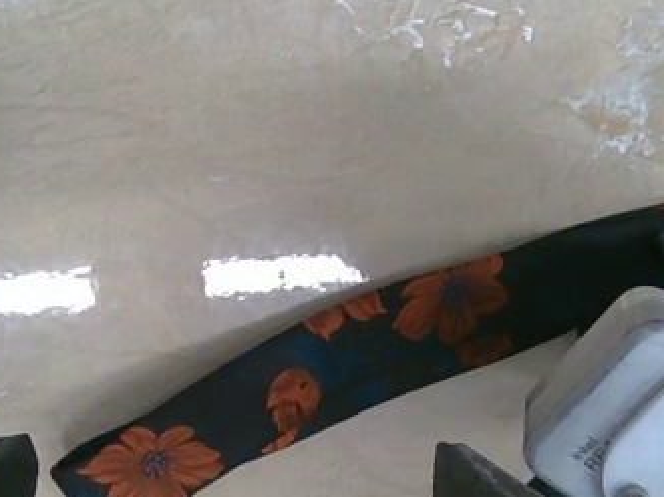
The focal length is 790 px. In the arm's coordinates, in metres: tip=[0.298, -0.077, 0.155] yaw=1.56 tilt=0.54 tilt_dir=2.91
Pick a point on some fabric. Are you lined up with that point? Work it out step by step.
Fabric: pixel (425, 328)
Where the gripper would land: (196, 267)
Gap right in the image ≈ 0.084 m
Gap up in the image ≈ -0.025 m
Image right, in the arm's axes = (cos(yaw), sin(yaw)) = (cos(1.56), sin(1.56)) = (0.011, 1.000)
Image up, in the arm's axes = (-sin(yaw), cos(yaw)) = (-1.000, 0.011)
Move = gap right × image right + gap up × image up = 0.084 × (0.011, 1.000) + (-0.025) × (-1.000, 0.011) = (0.026, 0.084) m
Goal = tip + move = (0.298, -0.077) + (0.026, 0.084) = (0.324, 0.007) m
Length of the move = √(0.026² + 0.084²) = 0.088 m
Lined up (within 0.02 m)? 0.088 ≥ 0.02, so no
